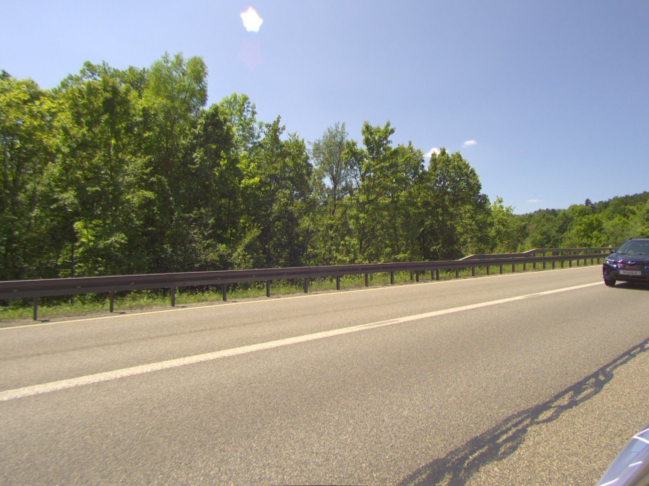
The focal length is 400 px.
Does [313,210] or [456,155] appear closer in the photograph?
[313,210]

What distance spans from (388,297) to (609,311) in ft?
16.0

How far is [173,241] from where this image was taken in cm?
1549

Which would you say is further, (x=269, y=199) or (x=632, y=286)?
(x=269, y=199)

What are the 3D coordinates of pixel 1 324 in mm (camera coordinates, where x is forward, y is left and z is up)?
(7489, 6021, -1457)

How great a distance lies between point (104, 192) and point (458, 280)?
1313cm

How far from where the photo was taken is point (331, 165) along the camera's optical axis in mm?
25027

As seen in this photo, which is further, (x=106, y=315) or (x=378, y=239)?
(x=378, y=239)

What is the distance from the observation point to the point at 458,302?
980 cm

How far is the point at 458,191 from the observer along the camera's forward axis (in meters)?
29.6

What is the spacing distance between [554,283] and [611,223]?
2757 inches

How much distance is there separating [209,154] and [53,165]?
623 centimetres

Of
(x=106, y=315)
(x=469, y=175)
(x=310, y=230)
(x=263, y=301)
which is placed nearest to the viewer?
(x=106, y=315)

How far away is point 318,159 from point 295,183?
1.93 metres

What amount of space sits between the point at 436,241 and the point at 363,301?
77.2ft

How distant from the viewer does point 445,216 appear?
96.9 feet

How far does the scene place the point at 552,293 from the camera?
38.0 feet

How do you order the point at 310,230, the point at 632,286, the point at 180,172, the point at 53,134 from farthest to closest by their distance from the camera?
the point at 310,230, the point at 180,172, the point at 53,134, the point at 632,286

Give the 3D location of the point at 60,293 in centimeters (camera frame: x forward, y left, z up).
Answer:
(777, 510, -93)

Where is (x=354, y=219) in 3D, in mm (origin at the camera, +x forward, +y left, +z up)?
(21932, -1646, 1216)

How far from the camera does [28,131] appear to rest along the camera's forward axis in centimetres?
1544

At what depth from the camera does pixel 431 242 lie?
31751 millimetres

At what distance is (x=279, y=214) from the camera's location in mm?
26543
